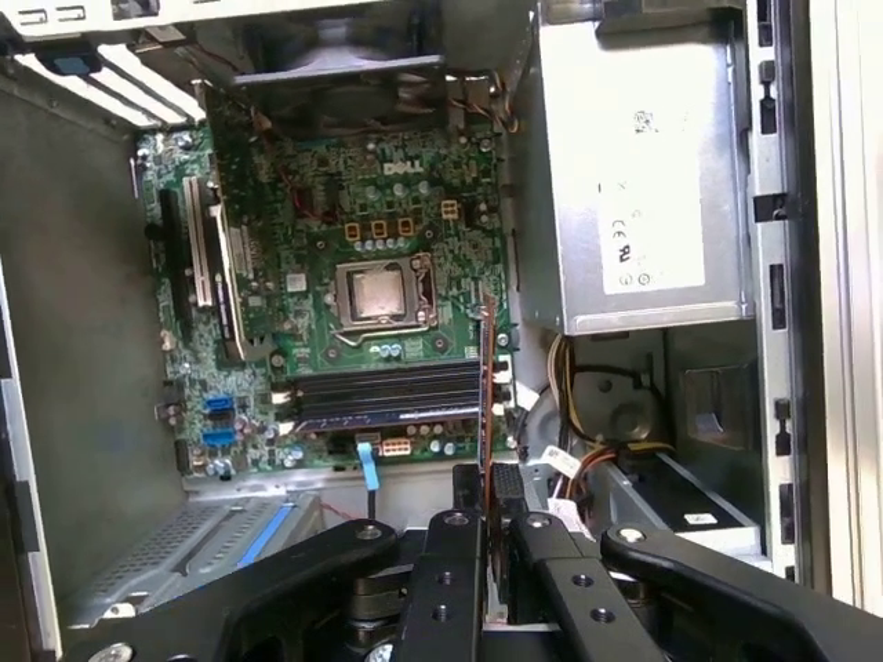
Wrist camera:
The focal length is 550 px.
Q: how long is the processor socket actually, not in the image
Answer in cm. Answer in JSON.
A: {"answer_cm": 6.6}
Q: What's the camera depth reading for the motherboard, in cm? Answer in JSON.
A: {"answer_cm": 37.6}
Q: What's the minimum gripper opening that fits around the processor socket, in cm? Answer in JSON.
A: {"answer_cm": 4.7}
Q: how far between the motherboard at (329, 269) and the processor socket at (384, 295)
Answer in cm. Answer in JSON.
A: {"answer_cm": 4.3}
